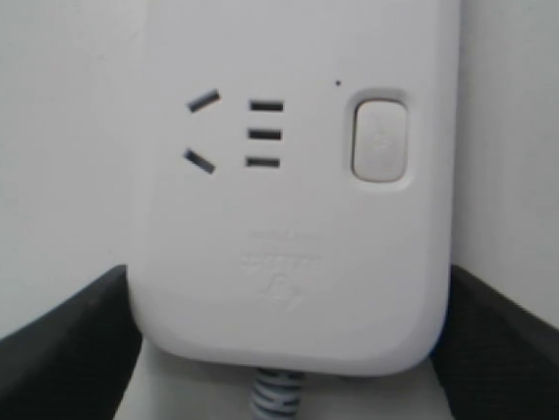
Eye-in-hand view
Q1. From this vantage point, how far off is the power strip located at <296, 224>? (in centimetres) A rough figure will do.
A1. Approximately 10 centimetres

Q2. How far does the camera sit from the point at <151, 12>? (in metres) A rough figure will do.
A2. Approximately 0.11 metres

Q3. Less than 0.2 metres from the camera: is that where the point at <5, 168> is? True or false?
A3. True

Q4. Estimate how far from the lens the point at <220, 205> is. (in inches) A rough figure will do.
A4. Approximately 4 inches

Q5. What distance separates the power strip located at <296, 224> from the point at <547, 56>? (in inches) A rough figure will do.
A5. Approximately 3 inches

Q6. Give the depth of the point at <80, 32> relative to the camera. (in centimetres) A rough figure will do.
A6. Approximately 14 centimetres

